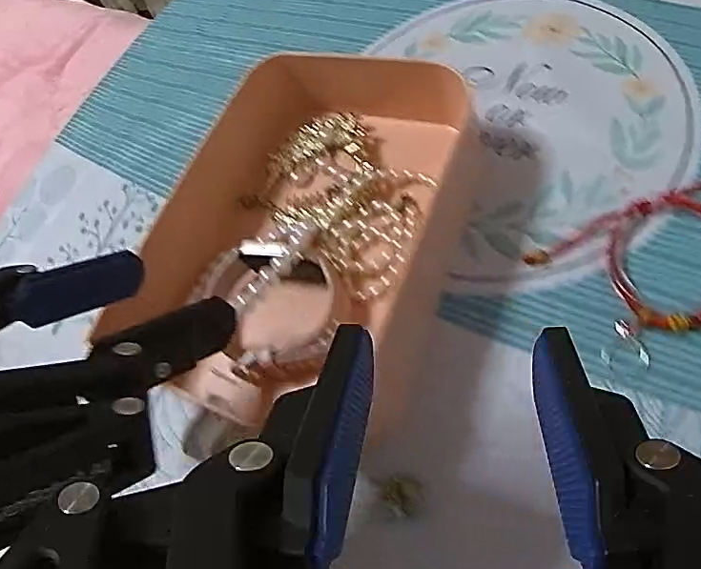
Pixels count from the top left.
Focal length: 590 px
- I'd like the distance from the camera to the peach tray at (426,83). No need to be exact. Tell me briefly.
- I'd estimate 32 cm.
- Between pixel (176,521) and pixel (326,298), which is further from where the shot was taken? Tell me briefly.
- Looks like pixel (326,298).
- What's farther from the viewpoint: pixel (42,200) or pixel (615,91)? Tell me briefly.
- That would be pixel (42,200).
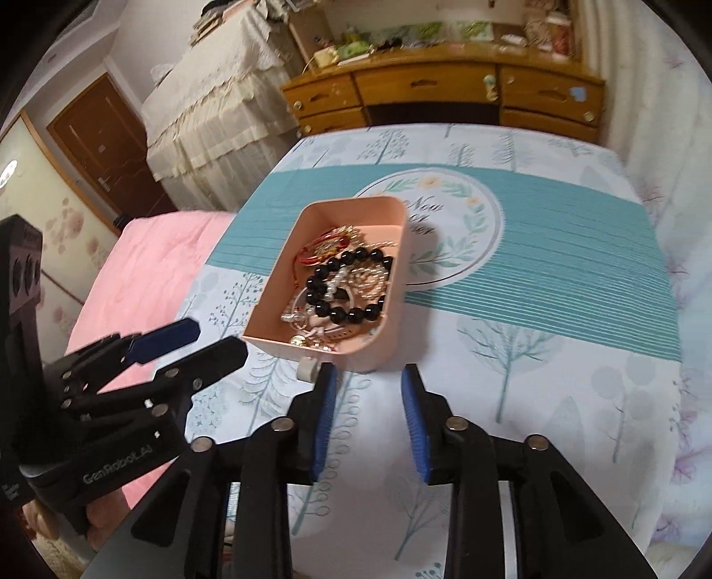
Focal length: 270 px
- I'd like the distance from the camera to pixel (480,406). No need to be exact. Tell me briefly.
- I'd estimate 23 cm.
- Between pixel (438,493) and pixel (404,316), which is further from where the shot was taken? Tell me briefly.
- Looks like pixel (404,316).
- What's farther from the viewpoint: the pink tray at (396,294) or pixel (518,411)? Tell me briefly.
- That would be the pink tray at (396,294).
